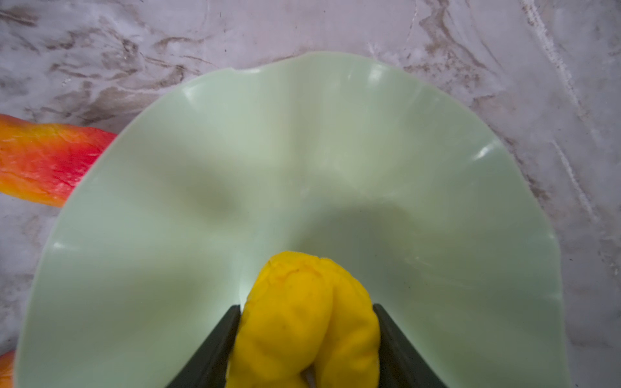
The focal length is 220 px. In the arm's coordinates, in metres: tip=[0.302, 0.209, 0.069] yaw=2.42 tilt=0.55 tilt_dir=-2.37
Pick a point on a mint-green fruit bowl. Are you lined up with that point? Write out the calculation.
Mint-green fruit bowl: at (315, 154)
Spot straight below the gripper: (303, 316)
Error right in the image ≈ 0.009 m
Error up in the image ≈ 0.073 m
Image right, in the arm's axes = (cos(yaw), sin(yaw)) = (cos(2.42), sin(2.42)) = (-0.751, 0.661)
Image up, in the arm's axes = (-sin(yaw), cos(yaw)) = (-0.661, -0.751)
Move = error right × image right + error up × image up = 0.009 × (-0.751, 0.661) + 0.073 × (-0.661, -0.751) = (-0.055, -0.049) m
Target = tip + move = (0.302, 0.209) + (-0.055, -0.049) = (0.247, 0.160) m
Distance to move = √((-0.055)² + (-0.049)²) = 0.074 m
Lined up (within 0.02 m)? 0.074 ≥ 0.02, so no
